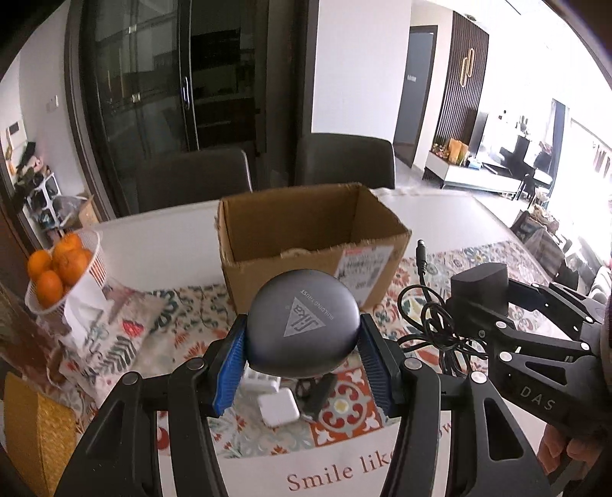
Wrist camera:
Width across the round grey case, please. (in m) Round it. Number only.
0.05

which of the floral cloth seen at (196, 316) and the round grey case does the camera see from farther away
floral cloth

Not the pixel distance, the real one: how far is the floral cloth seen at (196, 316) from the large cardboard box seen at (336, 230)? (in m) Round it. Number only.
0.29

